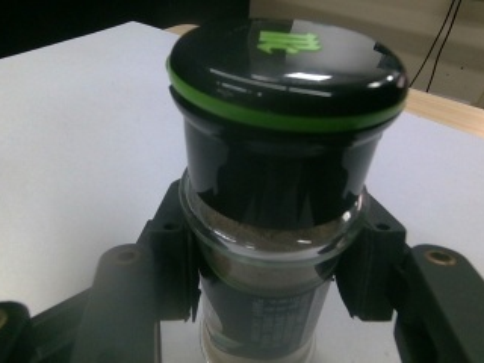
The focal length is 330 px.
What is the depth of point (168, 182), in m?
0.21
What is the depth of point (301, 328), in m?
0.08
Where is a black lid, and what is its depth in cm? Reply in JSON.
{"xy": [300, 76], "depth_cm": 3.9}
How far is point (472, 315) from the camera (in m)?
0.05
